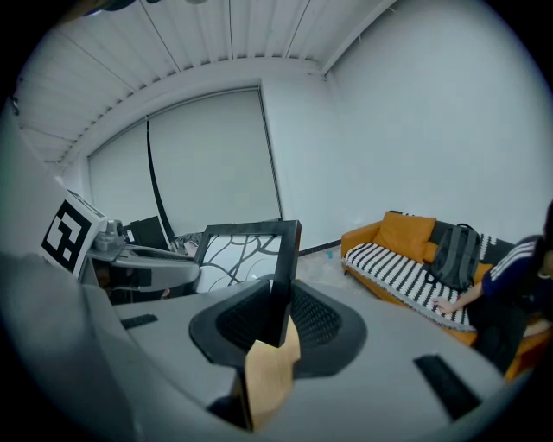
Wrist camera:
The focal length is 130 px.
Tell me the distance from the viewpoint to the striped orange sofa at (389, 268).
The camera is 0.76 m from the striped orange sofa at (389, 268).

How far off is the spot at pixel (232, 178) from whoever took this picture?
Roughly 1.59 m from the viewpoint.

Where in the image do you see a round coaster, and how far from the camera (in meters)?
This image doesn't seem to have a round coaster in it.

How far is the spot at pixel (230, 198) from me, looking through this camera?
That's 1.64 m.

